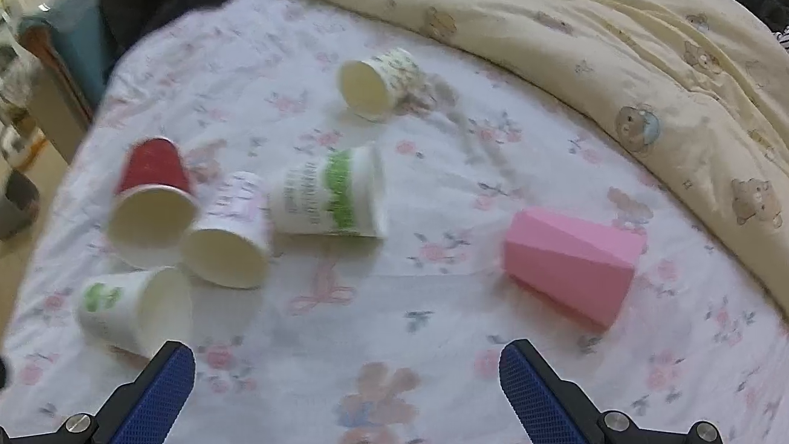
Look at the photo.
Which is horizontally closer to the image's left edge, the floral cup @ (232, 234) or the green globe?
The green globe.
Does the pink faceted cup @ (571, 262) fail to be farther from the camera than the small cup @ (376, 83)?
Yes.
Suppose someone mistakenly exchanged the positions of the pink faceted cup @ (571, 262) and the green globe. Would the pink faceted cup @ (571, 262) end up on the left or right of the green globe from this camera's view?
Left.
If someone said the small cup @ (376, 83) is farther from the camera than the green globe, would they be right or wrong?
Right.
If this image were split down the middle into two tiles, which tile would lack the floral cup @ (232, 234), left or right?
Right.
If the green-banded white cup @ (328, 195) were pushed toward the left edge of the photo, would it get horizontally farther from the pink faceted cup @ (571, 262)?
Yes.
